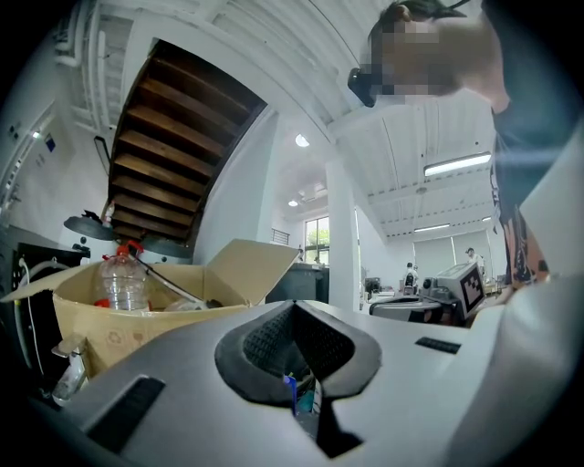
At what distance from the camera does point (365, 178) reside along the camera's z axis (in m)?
2.27

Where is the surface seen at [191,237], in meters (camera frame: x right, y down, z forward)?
(-1.606, 0.076, 1.896)

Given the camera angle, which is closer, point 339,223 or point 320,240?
point 339,223

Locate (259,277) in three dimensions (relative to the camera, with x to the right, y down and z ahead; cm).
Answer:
(-11.8, 16.2, 47.3)

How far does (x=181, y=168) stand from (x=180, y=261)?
1113 mm

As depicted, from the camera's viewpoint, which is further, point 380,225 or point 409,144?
point 380,225

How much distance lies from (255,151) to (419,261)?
6190 millimetres

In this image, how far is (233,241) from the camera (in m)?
0.86

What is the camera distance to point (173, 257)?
0.96 meters

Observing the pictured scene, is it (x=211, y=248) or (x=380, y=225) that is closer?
(x=211, y=248)

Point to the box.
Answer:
(156,293)

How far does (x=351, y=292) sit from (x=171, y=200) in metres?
2.28

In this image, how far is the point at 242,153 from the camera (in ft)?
4.72

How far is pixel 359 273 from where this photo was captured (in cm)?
124.4

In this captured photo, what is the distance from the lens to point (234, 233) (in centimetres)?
93.4

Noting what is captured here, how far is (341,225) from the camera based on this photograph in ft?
4.41

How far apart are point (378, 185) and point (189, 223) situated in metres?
3.37

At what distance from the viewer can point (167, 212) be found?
1.49 m
